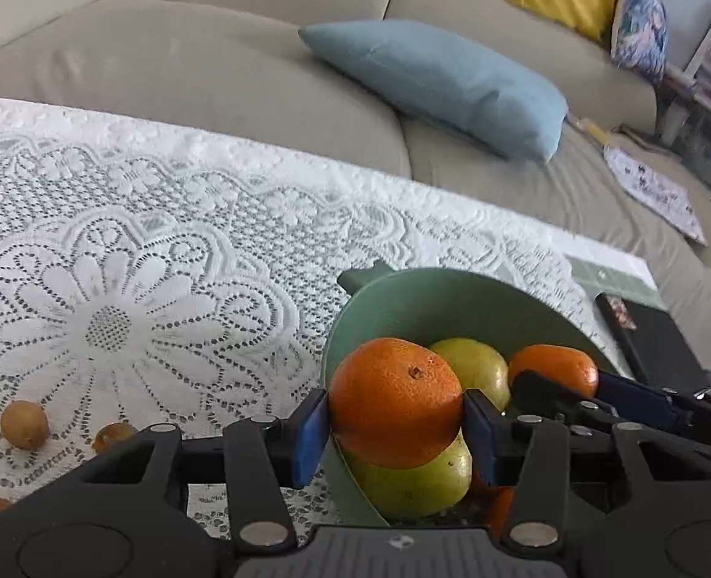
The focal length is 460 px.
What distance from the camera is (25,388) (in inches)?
8.15

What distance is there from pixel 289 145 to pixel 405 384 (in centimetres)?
43.6

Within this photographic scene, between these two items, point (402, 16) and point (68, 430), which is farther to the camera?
point (402, 16)

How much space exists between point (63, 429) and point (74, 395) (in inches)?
0.87

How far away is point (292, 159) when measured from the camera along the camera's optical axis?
1.565 ft

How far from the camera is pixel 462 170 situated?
2.073 feet

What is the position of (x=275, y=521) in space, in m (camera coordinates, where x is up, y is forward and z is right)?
(-0.036, 0.065, -0.013)

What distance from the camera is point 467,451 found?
209 millimetres

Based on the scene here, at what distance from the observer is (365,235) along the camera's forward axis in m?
0.42

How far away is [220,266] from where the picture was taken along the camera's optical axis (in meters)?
0.33

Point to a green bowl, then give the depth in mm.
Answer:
(429, 299), 269 mm

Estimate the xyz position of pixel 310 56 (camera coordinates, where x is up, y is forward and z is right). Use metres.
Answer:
(0.394, 0.712, -0.084)

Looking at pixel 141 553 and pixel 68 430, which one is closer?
pixel 141 553

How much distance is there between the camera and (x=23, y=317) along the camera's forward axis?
236mm

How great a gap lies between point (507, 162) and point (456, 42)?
23.4cm

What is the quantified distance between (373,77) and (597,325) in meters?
0.50

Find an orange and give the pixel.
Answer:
[395, 410]

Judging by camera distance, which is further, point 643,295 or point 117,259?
point 643,295

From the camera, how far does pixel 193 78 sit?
1.797 feet

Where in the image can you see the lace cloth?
(109,262)
